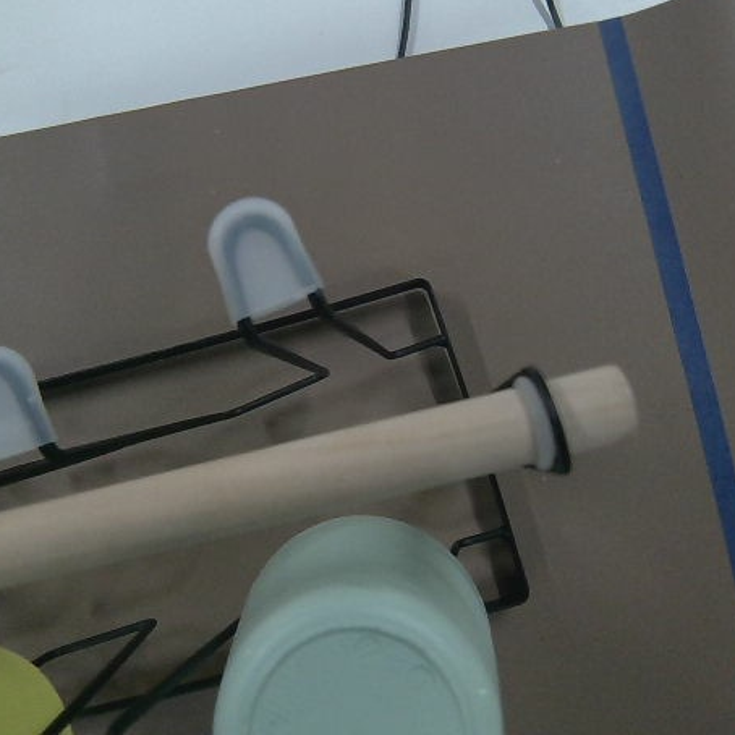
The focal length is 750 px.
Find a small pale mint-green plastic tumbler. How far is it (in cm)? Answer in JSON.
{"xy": [363, 638], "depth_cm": 14.9}
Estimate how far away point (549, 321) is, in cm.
31.3
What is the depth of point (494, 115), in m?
0.33
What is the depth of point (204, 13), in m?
0.46
